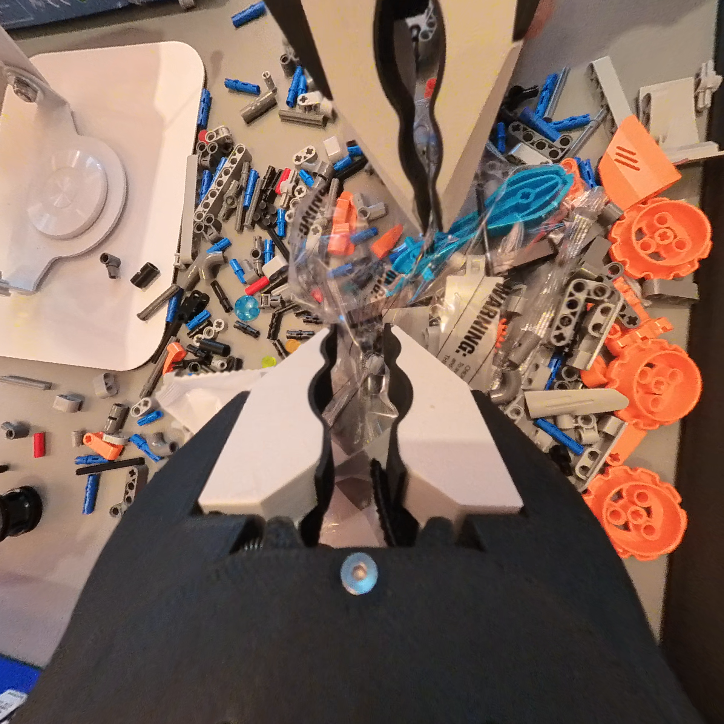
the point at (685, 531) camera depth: 13.3 cm
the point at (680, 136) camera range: 15.1 cm
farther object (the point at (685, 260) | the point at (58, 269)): the point at (58, 269)
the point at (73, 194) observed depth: 20.2 cm
